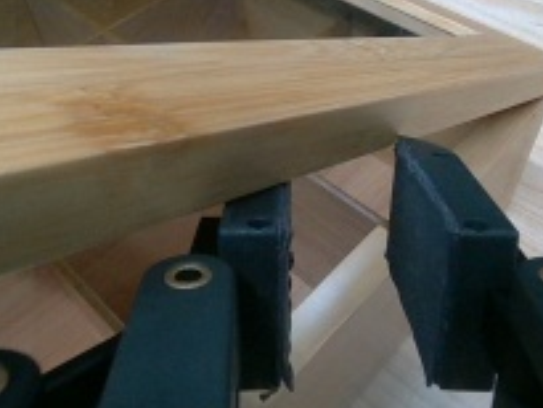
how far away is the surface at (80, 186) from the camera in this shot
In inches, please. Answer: Approximately 2.6 in.
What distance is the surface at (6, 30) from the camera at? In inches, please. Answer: It's about 10.3 in away.
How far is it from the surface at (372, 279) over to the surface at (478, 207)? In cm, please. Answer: I get 7.5 cm.
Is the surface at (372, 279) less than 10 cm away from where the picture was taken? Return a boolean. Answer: false
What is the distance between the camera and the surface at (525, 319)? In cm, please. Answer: About 6.6 cm from the camera.
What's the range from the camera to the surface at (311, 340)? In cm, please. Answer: The surface at (311, 340) sits about 14.1 cm away.
